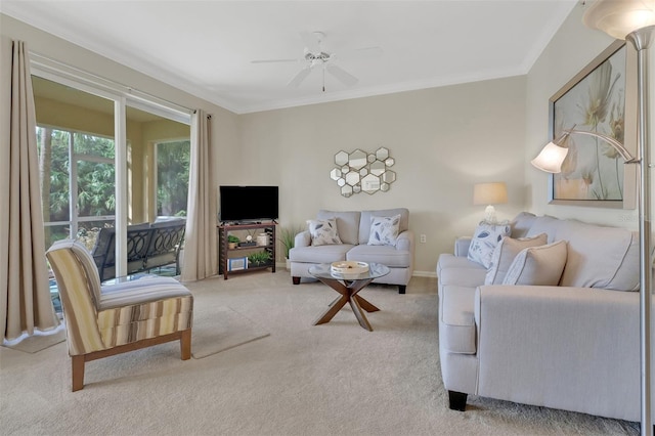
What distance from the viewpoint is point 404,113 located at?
14.6 ft

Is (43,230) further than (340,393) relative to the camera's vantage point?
Yes

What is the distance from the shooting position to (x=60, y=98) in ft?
9.93

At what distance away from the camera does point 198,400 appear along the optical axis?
1704 millimetres

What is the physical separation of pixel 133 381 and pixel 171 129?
3.41 m

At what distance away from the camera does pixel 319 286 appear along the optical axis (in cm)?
397

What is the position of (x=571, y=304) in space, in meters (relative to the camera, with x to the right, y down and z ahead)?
(1.07, 0.38, 1.41)

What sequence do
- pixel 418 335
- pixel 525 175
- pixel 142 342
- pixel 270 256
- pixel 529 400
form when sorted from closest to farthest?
pixel 529 400, pixel 142 342, pixel 418 335, pixel 525 175, pixel 270 256

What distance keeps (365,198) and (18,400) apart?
3945 mm

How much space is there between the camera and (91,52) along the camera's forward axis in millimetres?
3160

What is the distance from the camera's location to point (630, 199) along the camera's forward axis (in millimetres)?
1807

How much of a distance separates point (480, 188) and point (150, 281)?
339 cm

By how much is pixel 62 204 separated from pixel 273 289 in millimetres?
2262

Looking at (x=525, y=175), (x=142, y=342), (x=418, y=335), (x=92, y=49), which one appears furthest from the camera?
(x=525, y=175)

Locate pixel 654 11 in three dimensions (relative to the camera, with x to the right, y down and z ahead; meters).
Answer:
(1.03, -0.65, 1.01)

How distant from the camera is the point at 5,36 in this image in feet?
8.13

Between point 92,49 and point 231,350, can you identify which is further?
point 92,49

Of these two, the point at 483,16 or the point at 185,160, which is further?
the point at 185,160

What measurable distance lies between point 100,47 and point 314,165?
9.40 feet

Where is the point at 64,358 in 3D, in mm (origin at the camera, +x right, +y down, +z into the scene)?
(-1772, 950, 2174)

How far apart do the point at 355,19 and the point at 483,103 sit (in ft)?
7.13

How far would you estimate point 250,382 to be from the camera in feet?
6.14

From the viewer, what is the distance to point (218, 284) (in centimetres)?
416
